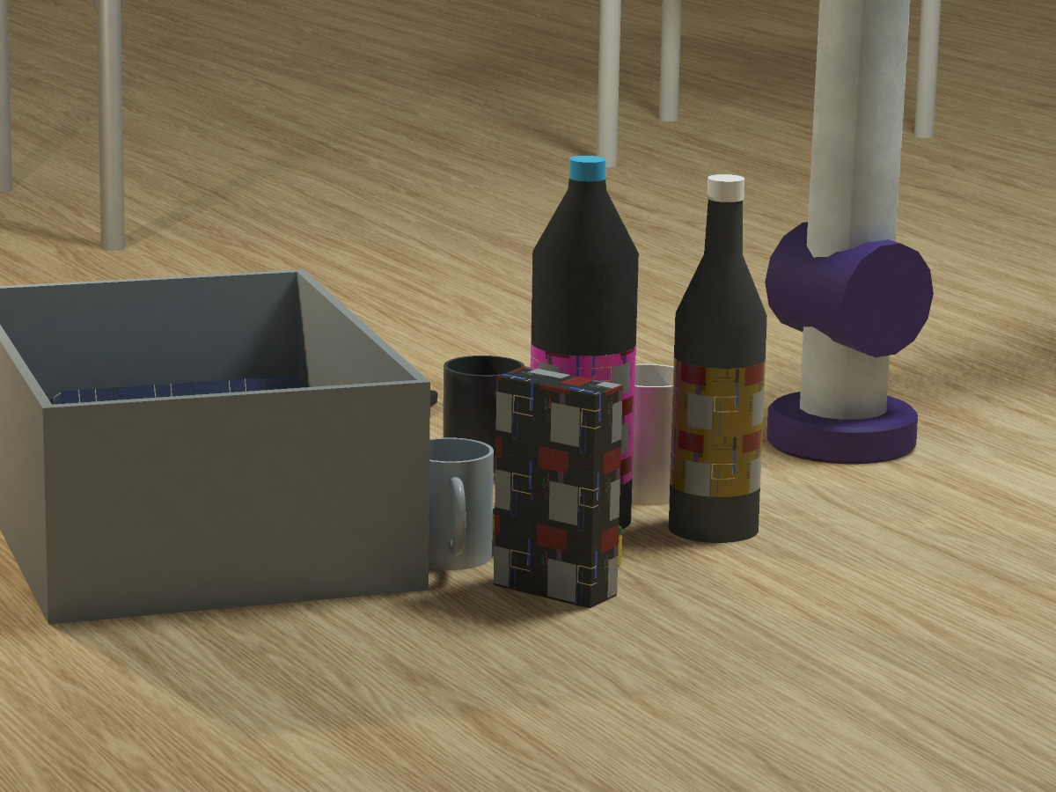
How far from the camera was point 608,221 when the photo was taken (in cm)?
244.8

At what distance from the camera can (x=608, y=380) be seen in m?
2.465

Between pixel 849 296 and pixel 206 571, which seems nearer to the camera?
pixel 206 571

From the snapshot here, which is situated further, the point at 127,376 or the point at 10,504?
the point at 127,376

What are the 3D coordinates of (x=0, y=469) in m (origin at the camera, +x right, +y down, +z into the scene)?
(-0.434, 0.060, 2.456)

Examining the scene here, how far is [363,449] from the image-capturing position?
7.565 ft

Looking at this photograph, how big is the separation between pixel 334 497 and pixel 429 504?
109mm

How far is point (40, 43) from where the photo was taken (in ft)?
16.504

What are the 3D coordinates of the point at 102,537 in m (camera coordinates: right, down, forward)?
(-0.322, 0.107, 2.257)

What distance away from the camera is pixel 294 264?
345.6cm

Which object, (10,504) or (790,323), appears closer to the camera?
(10,504)

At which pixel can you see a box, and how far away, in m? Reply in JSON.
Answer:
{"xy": [557, 486], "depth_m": 2.311}

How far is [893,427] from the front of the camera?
2714mm

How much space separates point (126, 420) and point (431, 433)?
0.585 m

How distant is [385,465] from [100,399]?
34.6 centimetres

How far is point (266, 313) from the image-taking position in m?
2.665

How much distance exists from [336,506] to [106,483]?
0.181m

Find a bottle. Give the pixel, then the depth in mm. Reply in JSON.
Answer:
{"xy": [718, 384], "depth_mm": 2446}

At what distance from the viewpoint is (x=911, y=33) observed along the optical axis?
5.331 meters
